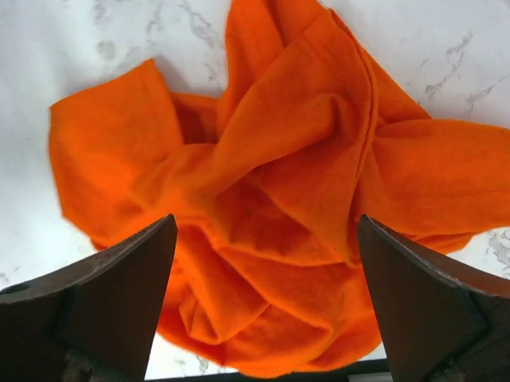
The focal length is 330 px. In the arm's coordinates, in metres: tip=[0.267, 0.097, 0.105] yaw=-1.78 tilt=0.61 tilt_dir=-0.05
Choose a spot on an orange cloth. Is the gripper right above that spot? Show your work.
Orange cloth: at (266, 171)
Going straight down, the gripper lands at: (273, 198)
Gap right in the image ≈ -0.005 m
Gap up in the image ≈ 0.012 m
Image right, in the arm's axes = (cos(yaw), sin(yaw)) = (cos(-1.78), sin(-1.78)) = (-0.208, -0.978)
Image up, in the arm's axes = (-sin(yaw), cos(yaw)) = (0.978, -0.208)
Move = gap right × image right + gap up × image up = -0.005 × (-0.208, -0.978) + 0.012 × (0.978, -0.208) = (0.013, 0.002) m
Target = tip + move = (0.267, 0.097) + (0.013, 0.002) = (0.280, 0.099) m
Distance to move = √(0.013² + 0.002²) = 0.013 m
Lined up (within 0.02 m)? 0.013 < 0.02, so yes
